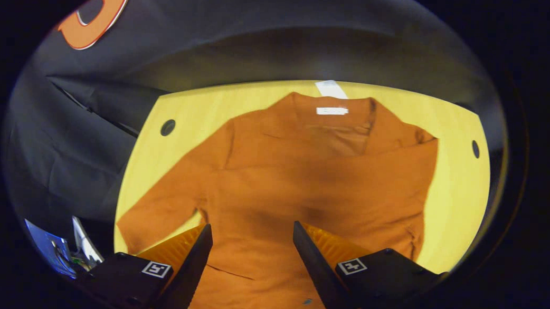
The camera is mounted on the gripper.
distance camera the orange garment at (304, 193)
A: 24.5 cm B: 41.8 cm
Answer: A
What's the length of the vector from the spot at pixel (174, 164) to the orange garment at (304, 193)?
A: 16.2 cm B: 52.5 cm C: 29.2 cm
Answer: C
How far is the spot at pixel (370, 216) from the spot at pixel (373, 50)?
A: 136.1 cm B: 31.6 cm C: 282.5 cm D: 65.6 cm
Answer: B
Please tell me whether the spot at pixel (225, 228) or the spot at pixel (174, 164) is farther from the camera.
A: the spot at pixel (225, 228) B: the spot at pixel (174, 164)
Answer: B
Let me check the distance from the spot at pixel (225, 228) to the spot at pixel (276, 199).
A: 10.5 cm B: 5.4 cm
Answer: A
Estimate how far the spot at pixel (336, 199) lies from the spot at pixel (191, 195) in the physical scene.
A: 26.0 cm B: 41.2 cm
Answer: A
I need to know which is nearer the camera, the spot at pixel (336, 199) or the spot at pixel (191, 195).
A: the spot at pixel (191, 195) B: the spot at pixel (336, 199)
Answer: B
